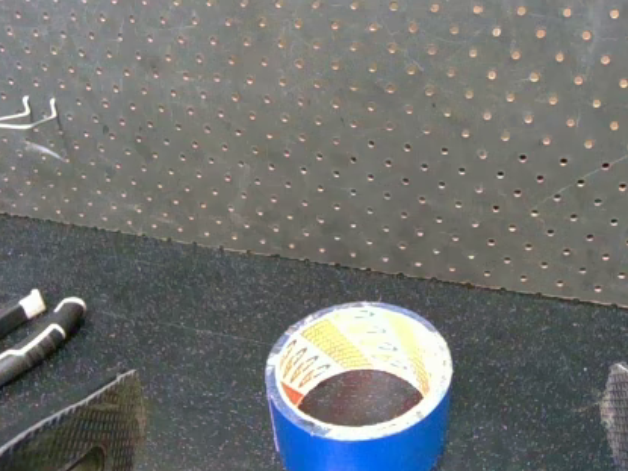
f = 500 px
is the tape roll more right than the gripper fingers
(Y/N) -> N
Are my fingertips within 100 millimeters of the pegboard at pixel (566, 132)? (Y/N) -> N
Along the viewing direction, how far away is the tape roll? Answer in a sentence. -> The tape roll sits about 300 millimeters away.
